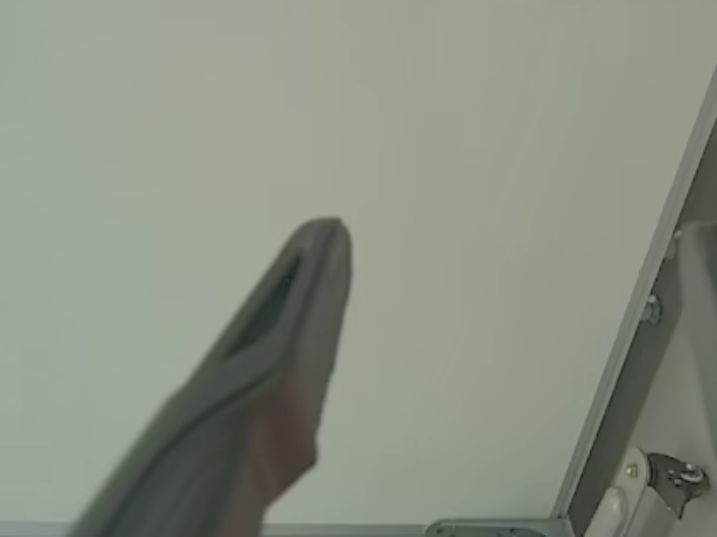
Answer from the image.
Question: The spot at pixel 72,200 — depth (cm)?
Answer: Around 79.8 centimetres.

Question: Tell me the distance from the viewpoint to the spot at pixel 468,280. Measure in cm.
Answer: 88.6 centimetres, roughly.

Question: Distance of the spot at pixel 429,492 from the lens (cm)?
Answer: Close to 106.7 centimetres.

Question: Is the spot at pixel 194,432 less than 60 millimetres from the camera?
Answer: No.

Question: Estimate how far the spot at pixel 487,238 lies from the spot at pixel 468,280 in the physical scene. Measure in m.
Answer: Around 0.055 metres.

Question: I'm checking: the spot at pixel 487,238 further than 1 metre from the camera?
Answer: No.

